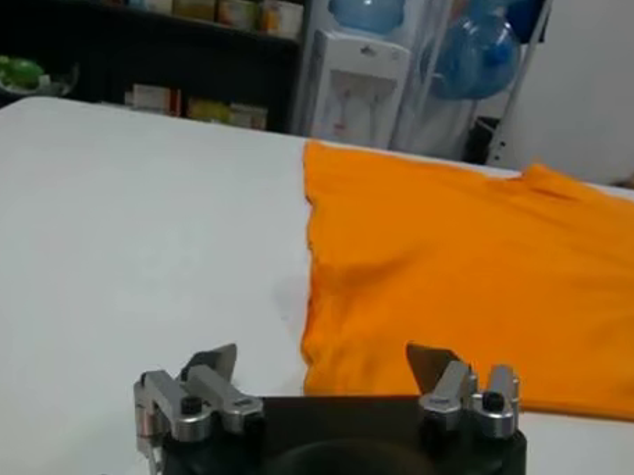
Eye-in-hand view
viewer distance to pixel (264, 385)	0.234m
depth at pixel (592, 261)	0.443m
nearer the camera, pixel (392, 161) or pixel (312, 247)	Pixel (312, 247)
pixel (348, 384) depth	0.234m
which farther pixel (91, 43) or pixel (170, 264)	Pixel (91, 43)
